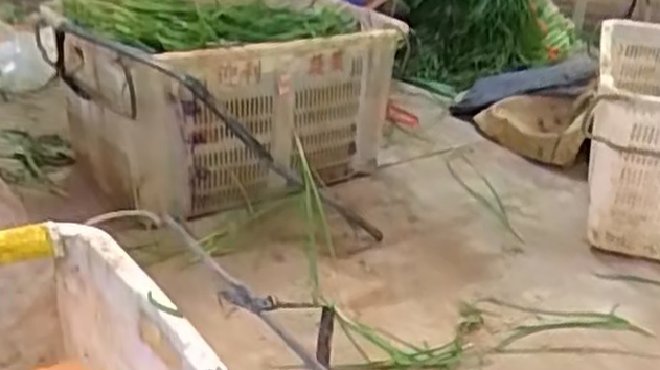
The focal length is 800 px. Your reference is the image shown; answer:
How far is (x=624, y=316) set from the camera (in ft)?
4.671

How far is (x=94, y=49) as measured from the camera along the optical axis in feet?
5.087

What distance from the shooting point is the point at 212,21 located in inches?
66.29

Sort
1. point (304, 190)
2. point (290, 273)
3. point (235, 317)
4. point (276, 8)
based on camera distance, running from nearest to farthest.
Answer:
point (235, 317) < point (290, 273) < point (304, 190) < point (276, 8)

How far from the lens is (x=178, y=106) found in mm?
1547

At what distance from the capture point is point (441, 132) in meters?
2.109

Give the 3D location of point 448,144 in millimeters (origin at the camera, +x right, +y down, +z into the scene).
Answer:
(305, -104, 2055)

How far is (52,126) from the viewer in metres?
2.209

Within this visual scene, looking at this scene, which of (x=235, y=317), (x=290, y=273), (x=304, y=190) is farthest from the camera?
(x=304, y=190)

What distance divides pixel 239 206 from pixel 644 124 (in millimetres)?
818

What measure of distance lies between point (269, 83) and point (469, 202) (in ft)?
1.807

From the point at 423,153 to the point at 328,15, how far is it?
45.0 cm

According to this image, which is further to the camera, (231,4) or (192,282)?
(231,4)

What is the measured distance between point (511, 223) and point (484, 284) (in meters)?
0.351

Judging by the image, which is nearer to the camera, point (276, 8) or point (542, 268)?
point (542, 268)

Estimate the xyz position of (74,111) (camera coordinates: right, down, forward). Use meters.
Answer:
(-0.551, -0.159, 1.794)

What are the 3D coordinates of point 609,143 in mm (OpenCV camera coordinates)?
(541, -81, 1519)

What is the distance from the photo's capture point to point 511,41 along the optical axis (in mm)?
2322

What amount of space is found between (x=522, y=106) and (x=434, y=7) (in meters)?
0.486

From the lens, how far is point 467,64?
2.372 m

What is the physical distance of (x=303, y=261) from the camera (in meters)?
1.525

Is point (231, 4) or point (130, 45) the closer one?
point (130, 45)

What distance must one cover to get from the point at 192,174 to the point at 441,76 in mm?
1040
